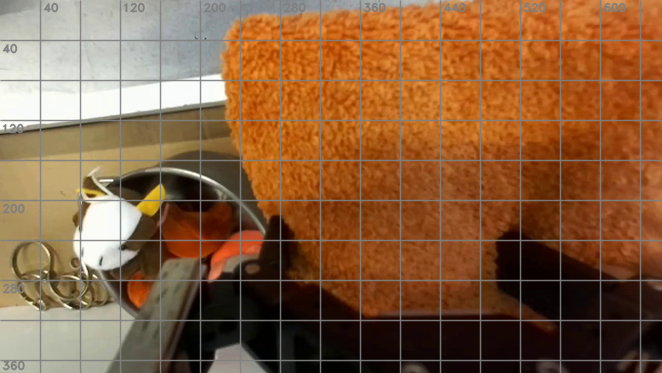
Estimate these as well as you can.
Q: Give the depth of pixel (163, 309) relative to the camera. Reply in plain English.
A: The camera is 93 millimetres from pixel (163, 309).
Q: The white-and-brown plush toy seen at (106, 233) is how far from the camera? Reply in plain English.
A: Its depth is about 199 millimetres.
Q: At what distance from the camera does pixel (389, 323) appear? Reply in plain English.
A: The depth is 87 millimetres.
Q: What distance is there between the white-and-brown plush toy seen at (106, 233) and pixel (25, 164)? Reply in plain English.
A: Just about 158 millimetres.
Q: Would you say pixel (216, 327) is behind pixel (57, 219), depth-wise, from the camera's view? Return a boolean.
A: false
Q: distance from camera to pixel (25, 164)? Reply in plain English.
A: 295 millimetres, roughly.
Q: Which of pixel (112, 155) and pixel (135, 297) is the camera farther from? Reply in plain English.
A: Pixel (112, 155) is farther.
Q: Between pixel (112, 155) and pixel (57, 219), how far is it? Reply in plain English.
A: Just about 81 millimetres.
